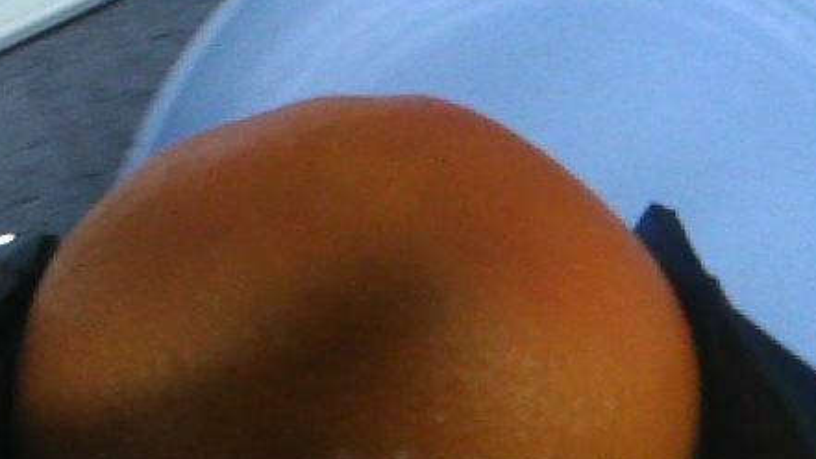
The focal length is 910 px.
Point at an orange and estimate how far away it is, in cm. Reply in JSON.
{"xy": [346, 352], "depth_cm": 7.6}
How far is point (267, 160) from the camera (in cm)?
8.9
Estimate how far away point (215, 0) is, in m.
0.242
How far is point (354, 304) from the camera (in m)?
0.078
